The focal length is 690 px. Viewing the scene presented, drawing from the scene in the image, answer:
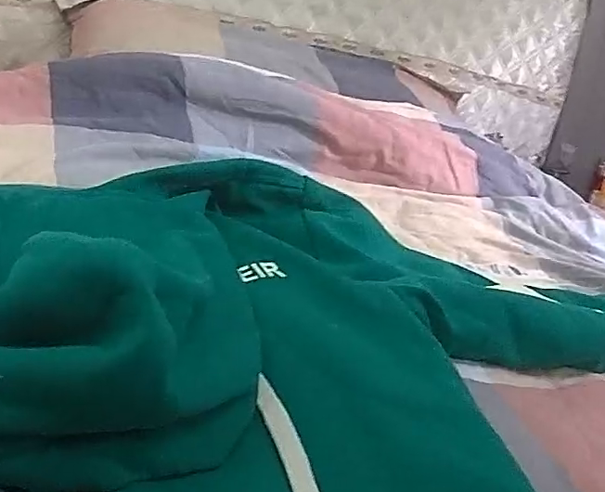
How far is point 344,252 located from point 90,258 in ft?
1.105

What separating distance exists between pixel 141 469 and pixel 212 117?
61.9 cm

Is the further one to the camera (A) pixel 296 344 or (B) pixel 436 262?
(B) pixel 436 262

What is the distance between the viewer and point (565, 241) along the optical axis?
3.118 feet

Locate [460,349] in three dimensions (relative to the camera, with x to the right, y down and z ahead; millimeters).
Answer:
(129, 79, 544)

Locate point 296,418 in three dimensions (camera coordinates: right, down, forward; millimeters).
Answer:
(-2, 95, 379)

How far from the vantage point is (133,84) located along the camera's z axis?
839 millimetres

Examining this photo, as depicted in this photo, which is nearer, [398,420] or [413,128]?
[398,420]

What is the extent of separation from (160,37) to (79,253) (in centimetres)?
80.3

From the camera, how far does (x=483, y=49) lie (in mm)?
1337

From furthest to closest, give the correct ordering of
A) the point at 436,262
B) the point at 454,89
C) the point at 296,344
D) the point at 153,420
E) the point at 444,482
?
the point at 454,89, the point at 436,262, the point at 296,344, the point at 444,482, the point at 153,420

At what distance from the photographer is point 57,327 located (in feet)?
0.866

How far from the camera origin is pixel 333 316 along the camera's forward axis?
46.5cm

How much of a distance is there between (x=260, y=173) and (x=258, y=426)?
0.306 meters

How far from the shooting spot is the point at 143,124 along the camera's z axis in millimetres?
808

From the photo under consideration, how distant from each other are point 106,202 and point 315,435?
0.245 metres

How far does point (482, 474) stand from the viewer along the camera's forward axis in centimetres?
34.9

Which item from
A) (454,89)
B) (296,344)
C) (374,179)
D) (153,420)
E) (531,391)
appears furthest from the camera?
(454,89)

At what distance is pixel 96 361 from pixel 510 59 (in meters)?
1.304

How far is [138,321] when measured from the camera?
0.872 ft

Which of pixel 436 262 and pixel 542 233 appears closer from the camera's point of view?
pixel 436 262

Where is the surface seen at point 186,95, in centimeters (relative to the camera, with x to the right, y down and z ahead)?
(-14.1, -19.2, 85.5)

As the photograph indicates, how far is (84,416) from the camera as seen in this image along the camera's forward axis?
26.5 centimetres
